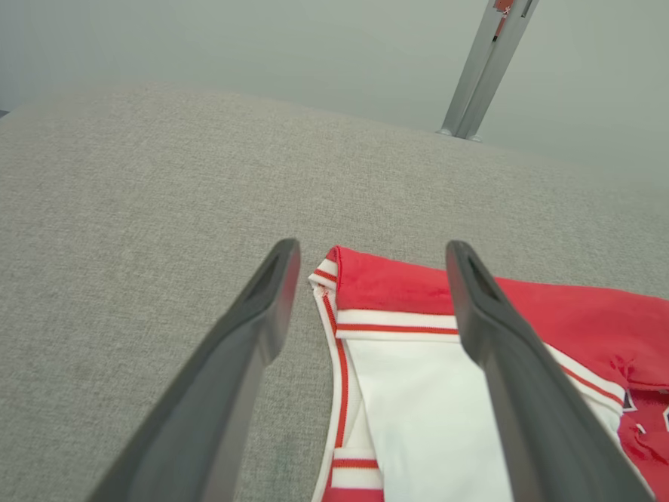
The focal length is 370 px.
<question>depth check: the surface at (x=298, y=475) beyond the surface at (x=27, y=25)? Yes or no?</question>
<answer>no</answer>
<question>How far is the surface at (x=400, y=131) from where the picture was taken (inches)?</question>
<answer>16.8</answer>
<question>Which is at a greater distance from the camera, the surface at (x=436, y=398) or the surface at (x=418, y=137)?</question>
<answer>surface at (x=418, y=137)</answer>
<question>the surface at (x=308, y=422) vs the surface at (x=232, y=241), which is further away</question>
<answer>surface at (x=232, y=241)</answer>
